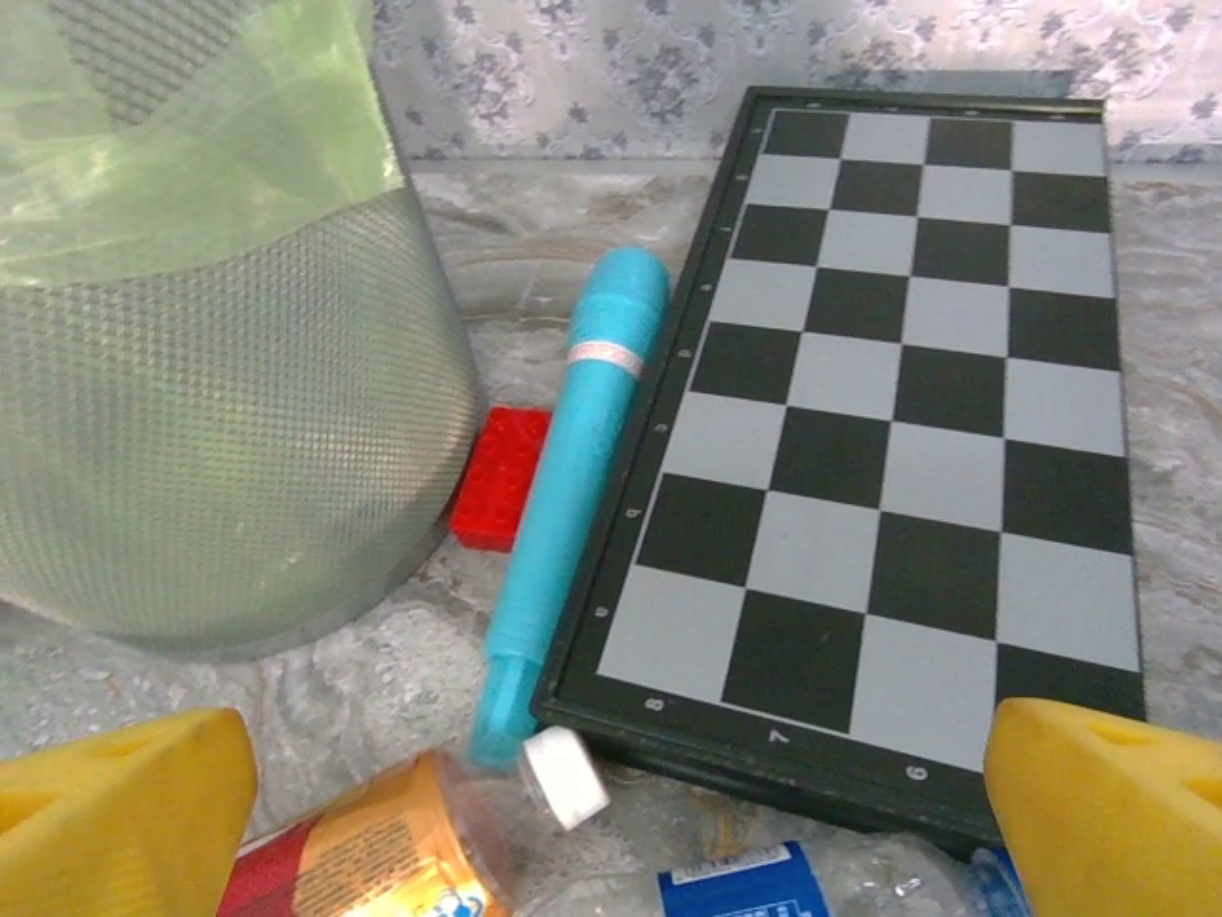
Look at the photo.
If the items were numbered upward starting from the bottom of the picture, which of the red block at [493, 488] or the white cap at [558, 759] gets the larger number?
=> the red block
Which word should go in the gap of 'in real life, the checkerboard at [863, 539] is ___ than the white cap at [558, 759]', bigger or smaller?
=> bigger
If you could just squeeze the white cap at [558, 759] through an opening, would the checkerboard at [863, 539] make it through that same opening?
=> no
